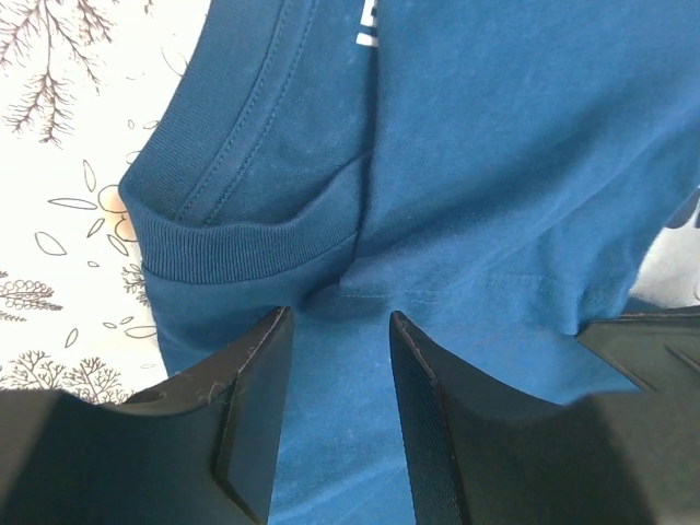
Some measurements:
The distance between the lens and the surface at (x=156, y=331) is 143 millimetres.
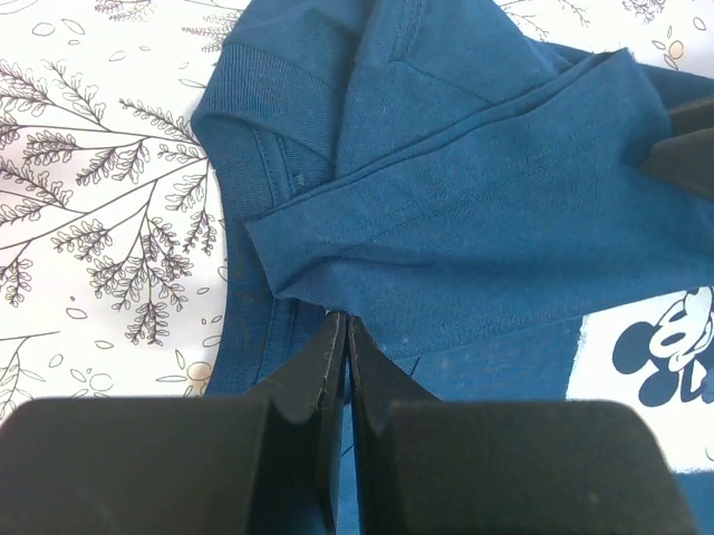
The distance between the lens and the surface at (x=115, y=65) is 142 millimetres.
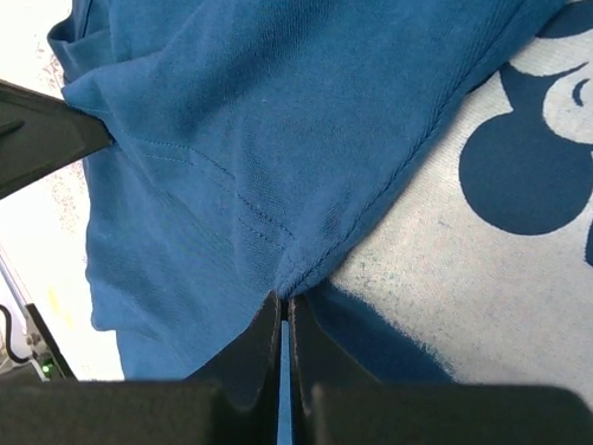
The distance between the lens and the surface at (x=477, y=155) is 102 millimetres.
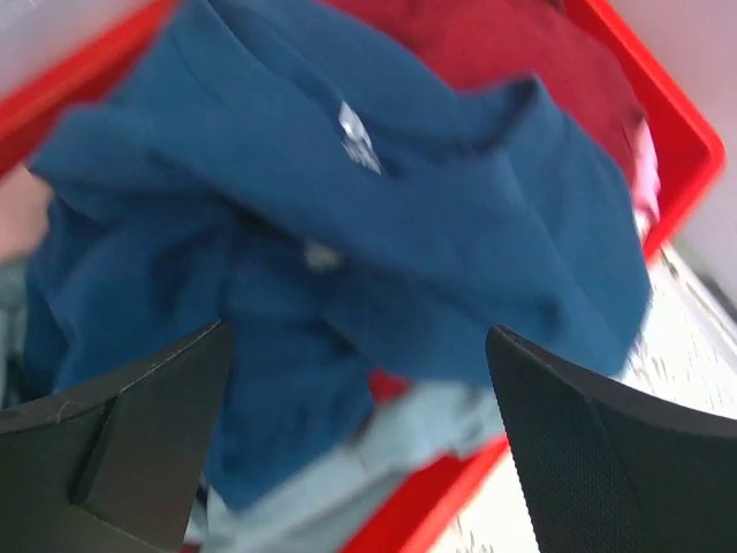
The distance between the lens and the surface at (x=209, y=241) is 179 millimetres.
